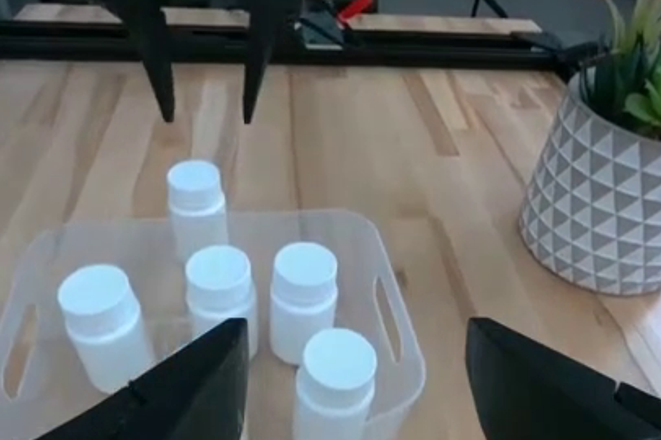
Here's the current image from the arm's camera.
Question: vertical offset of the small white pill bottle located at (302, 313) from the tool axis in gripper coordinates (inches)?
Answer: 3.1 in down

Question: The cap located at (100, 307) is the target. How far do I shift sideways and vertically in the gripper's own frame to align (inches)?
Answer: 4.8 in left and 2.5 in down

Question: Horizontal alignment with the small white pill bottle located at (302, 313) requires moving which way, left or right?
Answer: left

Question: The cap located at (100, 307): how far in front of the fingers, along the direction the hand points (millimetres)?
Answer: 148 mm

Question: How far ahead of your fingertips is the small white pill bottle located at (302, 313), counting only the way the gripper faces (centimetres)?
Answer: 17.0 cm

